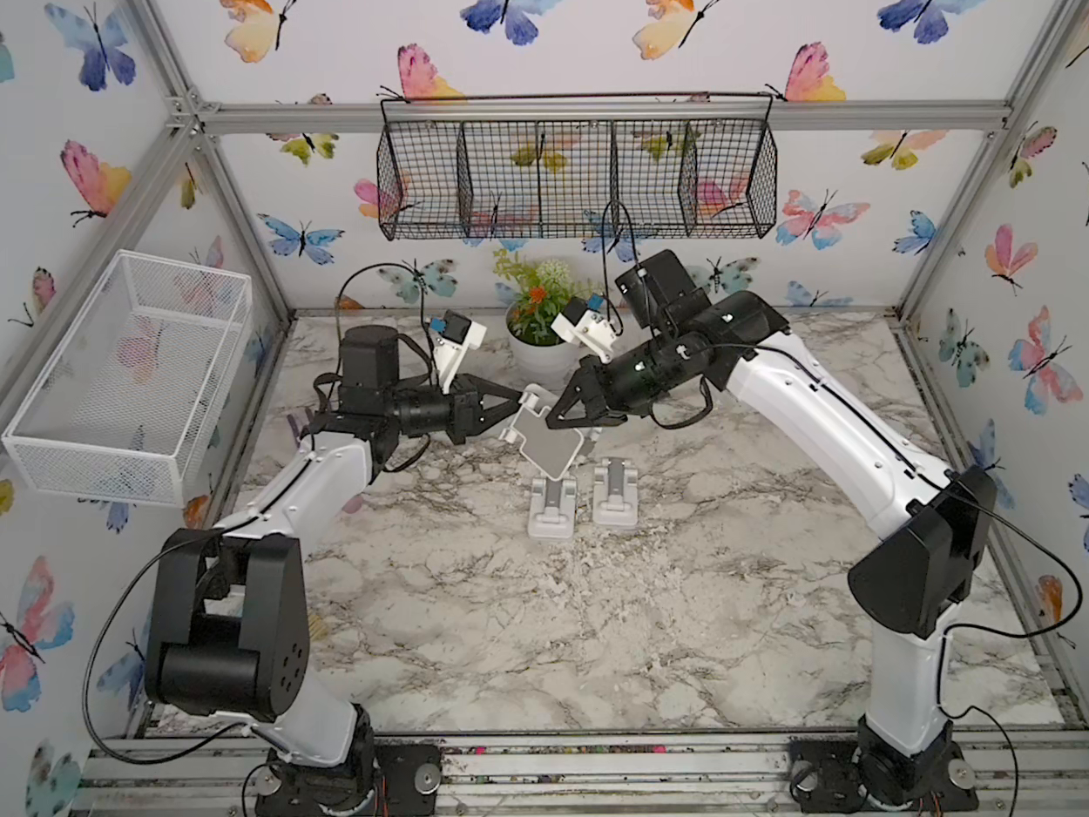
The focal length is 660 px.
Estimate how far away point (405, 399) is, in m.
0.746
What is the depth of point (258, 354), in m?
1.217
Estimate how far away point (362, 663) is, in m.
0.844
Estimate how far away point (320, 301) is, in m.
1.259
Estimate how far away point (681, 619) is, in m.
0.877
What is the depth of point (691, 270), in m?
1.212
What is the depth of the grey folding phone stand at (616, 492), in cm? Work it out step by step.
Endpoints: (616, 456), (616, 528)
Physical size ≈ 10.9 cm
Size in the image = 528 − 456 = 72 px
Depth = focal length × physical size ÷ size in the image = 660 × 10.9 ÷ 72 = 99.9 cm
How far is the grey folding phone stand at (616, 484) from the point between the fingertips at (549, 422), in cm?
27.0
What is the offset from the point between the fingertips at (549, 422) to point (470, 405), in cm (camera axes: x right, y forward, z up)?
-9.0, -0.3, 2.0
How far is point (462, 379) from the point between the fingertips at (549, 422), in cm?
12.0
